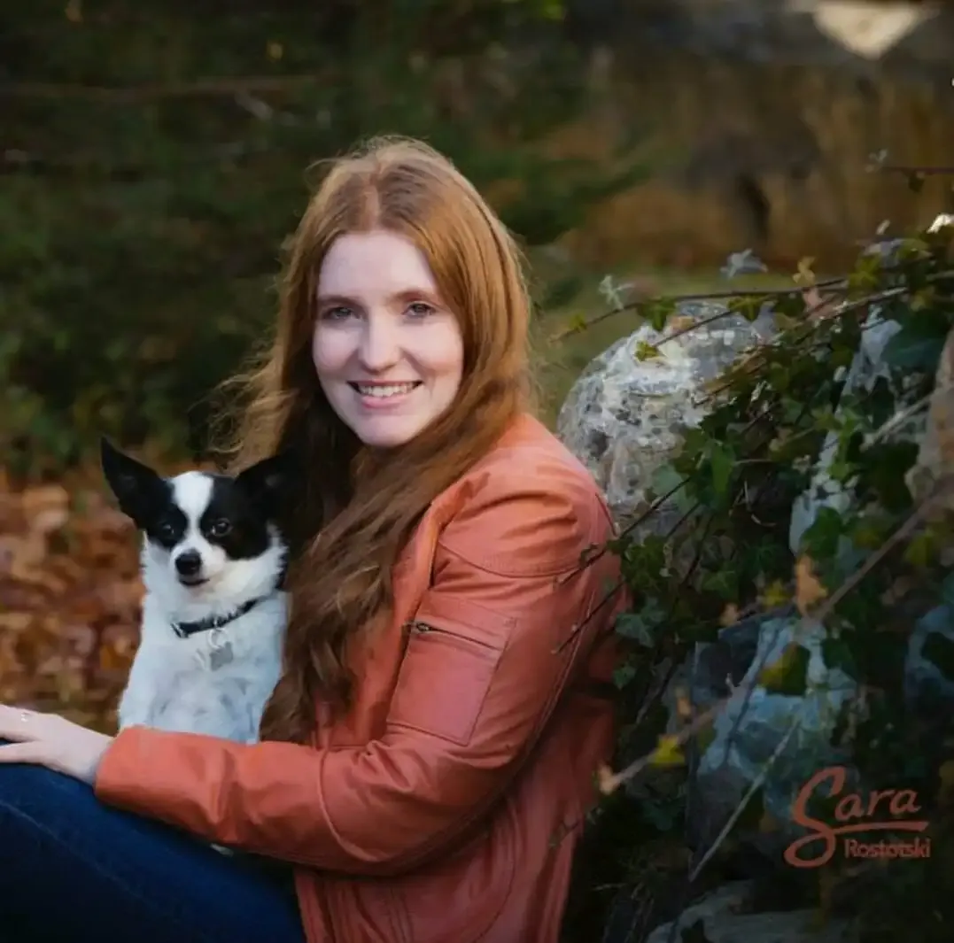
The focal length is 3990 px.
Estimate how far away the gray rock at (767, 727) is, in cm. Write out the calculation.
Edge pixels: (809, 630), (700, 854)
True span ≈ 18.1 cm
Span in pixels = √((809 − 700)² + (854 − 630)²) = 249 px
Depth = focal length × true span / span in pixels = 3990 × 18.1 / 249 = 290.0 cm
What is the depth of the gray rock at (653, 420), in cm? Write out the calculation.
Edge pixels: (770, 315), (613, 521)
True span ≈ 21.7 cm
Span in pixels = √((770 − 613)² + (521 − 315)²) = 259 px
Depth = focal length × true span / span in pixels = 3990 × 21.7 / 259 = 334.3 cm
